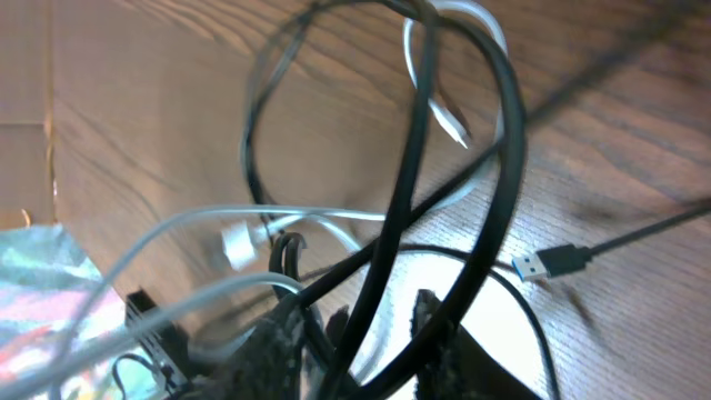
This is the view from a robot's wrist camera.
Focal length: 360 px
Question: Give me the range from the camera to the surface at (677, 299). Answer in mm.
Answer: roughly 178 mm

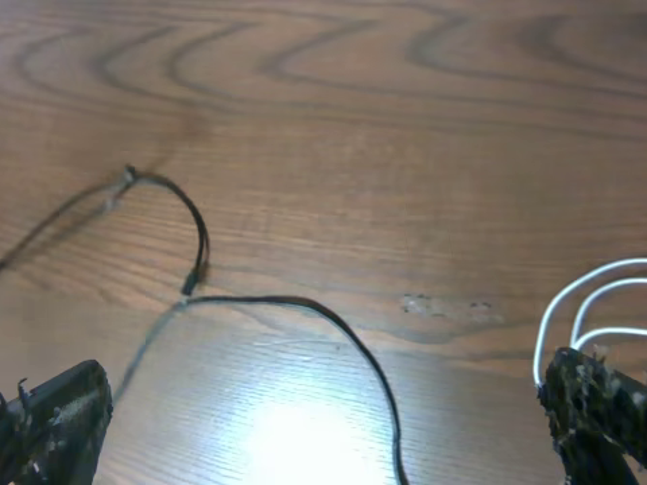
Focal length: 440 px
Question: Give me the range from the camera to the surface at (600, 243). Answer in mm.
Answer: roughly 335 mm

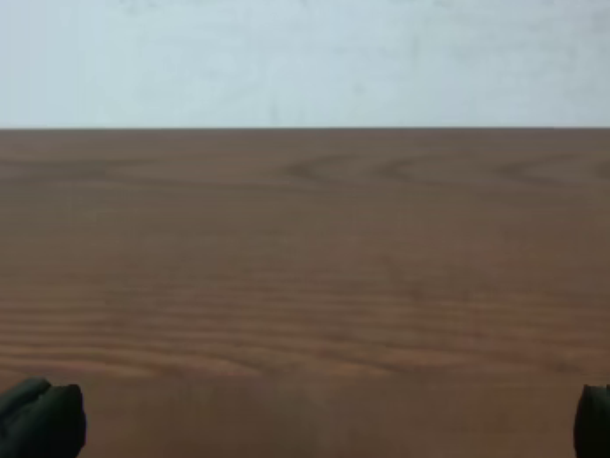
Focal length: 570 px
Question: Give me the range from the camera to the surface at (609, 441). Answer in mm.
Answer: roughly 88 mm

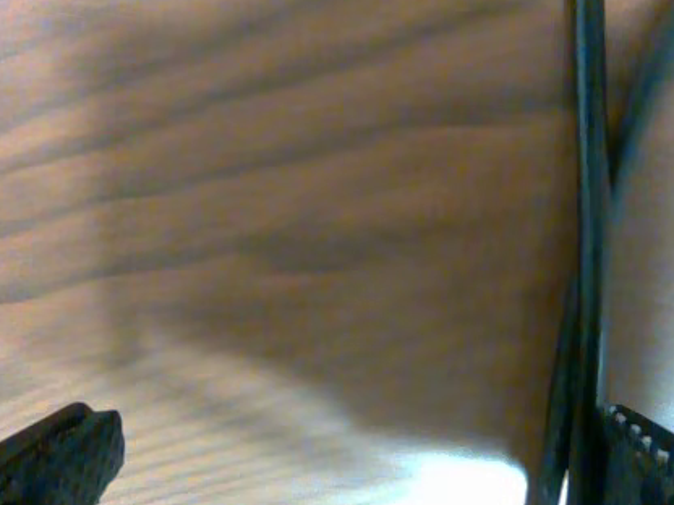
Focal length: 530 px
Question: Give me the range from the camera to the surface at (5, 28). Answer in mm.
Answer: roughly 106 mm

